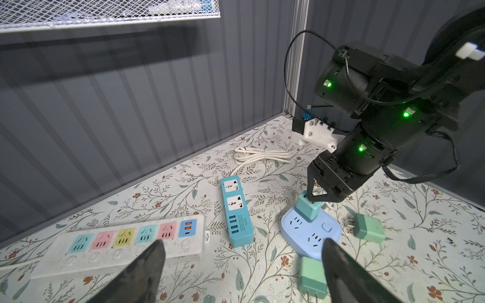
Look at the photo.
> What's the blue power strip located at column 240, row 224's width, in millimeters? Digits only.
48
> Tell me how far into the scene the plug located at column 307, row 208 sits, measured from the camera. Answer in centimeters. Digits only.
32.9
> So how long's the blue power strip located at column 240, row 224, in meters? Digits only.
0.159
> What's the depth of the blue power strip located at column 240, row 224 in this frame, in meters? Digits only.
0.349
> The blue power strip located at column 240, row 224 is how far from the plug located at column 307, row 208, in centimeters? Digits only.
13.7
